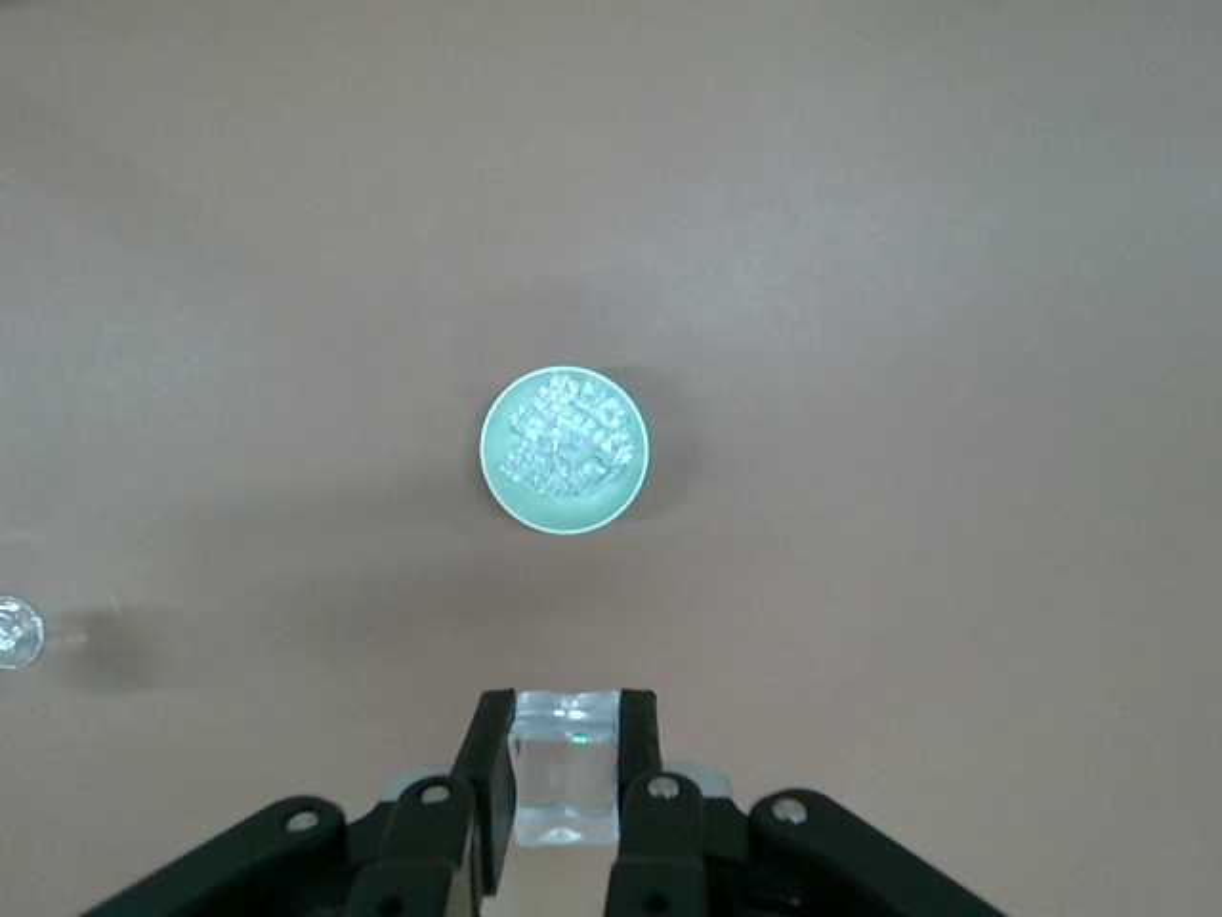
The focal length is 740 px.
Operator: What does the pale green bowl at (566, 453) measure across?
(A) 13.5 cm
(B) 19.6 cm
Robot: (A)
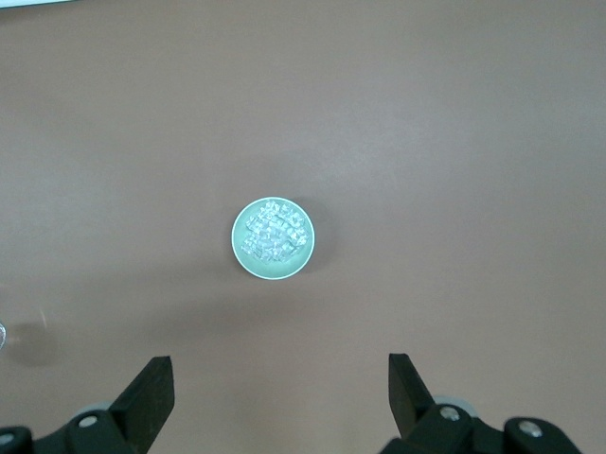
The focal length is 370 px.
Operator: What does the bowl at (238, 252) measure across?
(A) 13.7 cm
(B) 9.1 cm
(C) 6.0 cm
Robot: (A)
